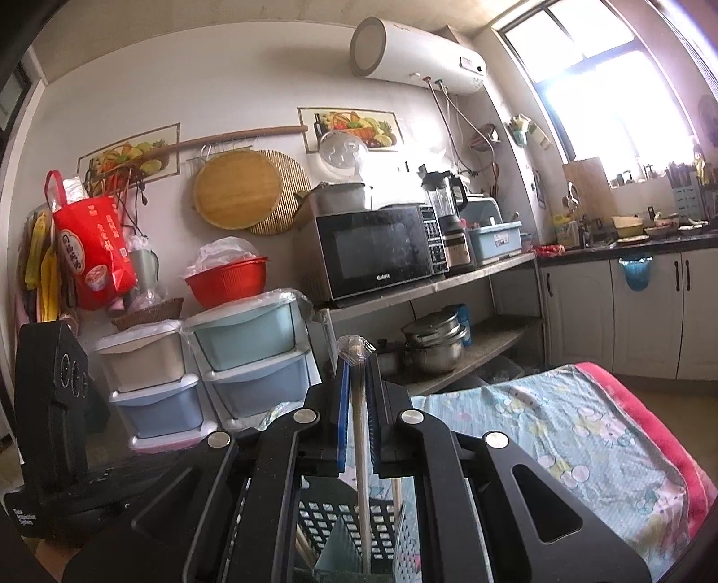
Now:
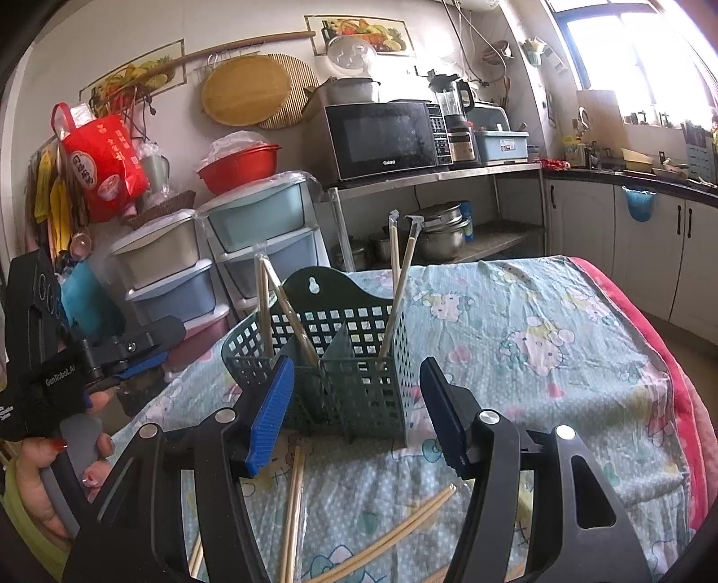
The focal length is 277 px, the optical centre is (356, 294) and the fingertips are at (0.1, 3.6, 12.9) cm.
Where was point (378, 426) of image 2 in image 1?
out of view
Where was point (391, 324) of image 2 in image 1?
[395, 525]
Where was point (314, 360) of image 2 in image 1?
[308, 559]
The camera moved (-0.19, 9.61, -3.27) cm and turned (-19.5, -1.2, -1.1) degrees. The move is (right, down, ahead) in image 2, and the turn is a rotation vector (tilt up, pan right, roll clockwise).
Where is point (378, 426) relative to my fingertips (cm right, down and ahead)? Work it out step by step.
Same point in image 1: out of view, so can't triangulate
Depth by eye ≈ 23.9 cm
Right of the camera ≈ 2.0 cm
Down from the camera ≈ 12.4 cm
Offset = (right, down, depth) − fingertips = (2.0, 12.4, 23.9) − (0.1, 3.6, 12.9) = (1.9, 8.8, 11.0) cm
Between the fingers? no
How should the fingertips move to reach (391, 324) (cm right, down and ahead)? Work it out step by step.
Same point in image 1: (395, 525)
Lens distortion: too large to triangulate
Depth by eye ≈ 22.1 cm
Right of the camera = (x − centre x) × depth / focal length = (391 − 356) × 22.1 / 277 = 2.8 cm
Down from the camera = (y − centre y) × depth / focal length = (324 − 294) × 22.1 / 277 = 2.4 cm
Offset = (right, down, depth) − fingertips = (2.8, 2.4, 22.1) − (0.1, 3.6, 12.9) = (2.7, -1.2, 9.2) cm
Between the fingers? no
